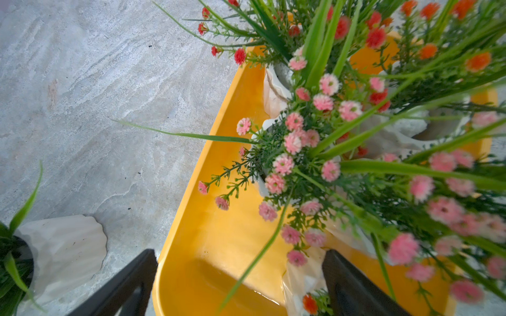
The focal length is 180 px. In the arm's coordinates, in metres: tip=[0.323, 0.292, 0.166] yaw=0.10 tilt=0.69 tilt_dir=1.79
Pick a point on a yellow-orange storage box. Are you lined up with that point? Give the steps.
Yellow-orange storage box: pixel (191, 191)
Going straight down, the gripper lands at: (254, 223)
Error right in the picture ≈ -0.066 m
Error up in the picture ≈ 0.038 m
Picture right, in the arm's axes = (cos(yaw), sin(yaw)) = (cos(0.10), sin(0.10)) = (0.995, 0.100)
Picture up, in the arm's axes = (-sin(yaw), cos(yaw)) = (-0.100, 0.995)
Move = error right × picture right + error up × picture up = -0.066 × (0.995, 0.100) + 0.038 × (-0.100, 0.995) = (-0.069, 0.031) m
Goal = tip + move = (0.323, 0.292) + (-0.069, 0.031) = (0.254, 0.323) m
Distance to move = √((-0.069)² + 0.031²) = 0.076 m
Lined up (within 0.02 m)? 0.076 ≥ 0.02, so no
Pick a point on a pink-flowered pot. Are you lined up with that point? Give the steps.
Pink-flowered pot: pixel (301, 142)
Going straight down, the gripper lands at: (254, 223)
Error right in the picture ≈ 0.032 m
Error up in the picture ≈ 0.059 m
Picture right, in the arm's axes = (cos(yaw), sin(yaw)) = (cos(0.10), sin(0.10)) = (0.995, 0.100)
Picture up, in the arm's axes = (-sin(yaw), cos(yaw)) = (-0.100, 0.995)
Move = error right × picture right + error up × picture up = 0.032 × (0.995, 0.100) + 0.059 × (-0.100, 0.995) = (0.026, 0.062) m
Goal = tip + move = (0.323, 0.292) + (0.026, 0.062) = (0.349, 0.354) m
Distance to move = √(0.026² + 0.062²) = 0.067 m
Lined up (within 0.02 m)? 0.067 ≥ 0.02, so no
